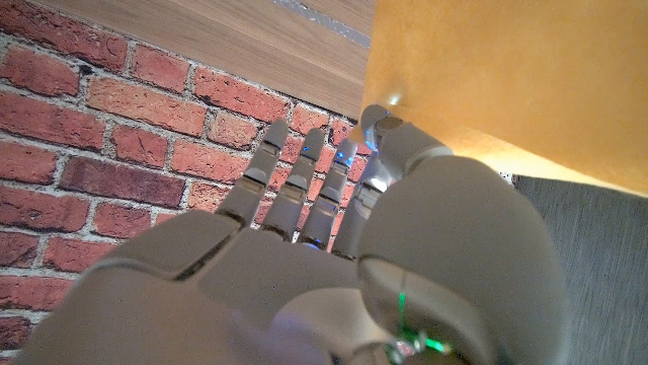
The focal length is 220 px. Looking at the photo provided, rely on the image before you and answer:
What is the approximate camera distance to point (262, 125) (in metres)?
0.488

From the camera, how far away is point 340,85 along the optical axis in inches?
15.59

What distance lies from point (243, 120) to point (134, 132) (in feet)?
0.630

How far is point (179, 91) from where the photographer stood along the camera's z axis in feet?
1.418

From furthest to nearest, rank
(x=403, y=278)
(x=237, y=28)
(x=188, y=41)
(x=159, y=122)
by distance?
(x=159, y=122) → (x=188, y=41) → (x=237, y=28) → (x=403, y=278)

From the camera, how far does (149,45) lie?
1.341 feet

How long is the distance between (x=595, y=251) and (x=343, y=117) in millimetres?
1641

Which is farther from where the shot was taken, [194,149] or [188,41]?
[194,149]

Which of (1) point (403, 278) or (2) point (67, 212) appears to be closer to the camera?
(1) point (403, 278)

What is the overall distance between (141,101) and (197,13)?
0.726 ft

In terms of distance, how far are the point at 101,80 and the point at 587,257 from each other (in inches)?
80.34

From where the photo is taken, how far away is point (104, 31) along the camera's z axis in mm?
389

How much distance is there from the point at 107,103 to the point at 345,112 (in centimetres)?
45.0

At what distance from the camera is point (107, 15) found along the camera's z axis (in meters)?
0.345

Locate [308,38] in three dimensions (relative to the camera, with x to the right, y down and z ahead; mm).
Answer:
(-25, -181, 289)

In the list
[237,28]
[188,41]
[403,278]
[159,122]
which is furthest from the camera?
[159,122]

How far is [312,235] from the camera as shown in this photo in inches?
4.74

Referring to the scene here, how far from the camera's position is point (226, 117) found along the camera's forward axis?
0.462m

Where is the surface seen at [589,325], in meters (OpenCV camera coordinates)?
(1.509, 0.721, 1.298)

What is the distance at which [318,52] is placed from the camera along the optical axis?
0.313m

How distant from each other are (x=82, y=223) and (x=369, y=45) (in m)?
0.548

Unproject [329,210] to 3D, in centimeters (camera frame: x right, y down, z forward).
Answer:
(0.1, 1.1, 13.1)
